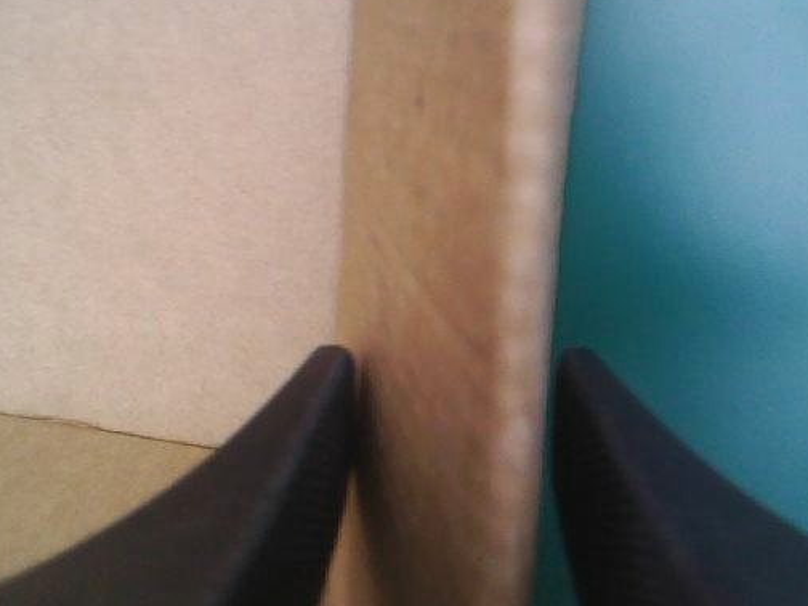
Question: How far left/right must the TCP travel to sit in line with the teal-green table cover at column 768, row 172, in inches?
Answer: 2.6 in to the right.

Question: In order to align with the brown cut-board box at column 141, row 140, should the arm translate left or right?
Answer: Left.

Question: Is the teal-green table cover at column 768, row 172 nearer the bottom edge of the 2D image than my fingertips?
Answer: No.

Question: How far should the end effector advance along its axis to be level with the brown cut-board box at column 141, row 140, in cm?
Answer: Roughly 7.9 cm.

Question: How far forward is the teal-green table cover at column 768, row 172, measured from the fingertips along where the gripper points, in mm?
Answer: Roughly 52 mm.

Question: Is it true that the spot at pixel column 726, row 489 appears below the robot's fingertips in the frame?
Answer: Yes.

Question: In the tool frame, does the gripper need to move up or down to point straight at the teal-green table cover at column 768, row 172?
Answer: Up.

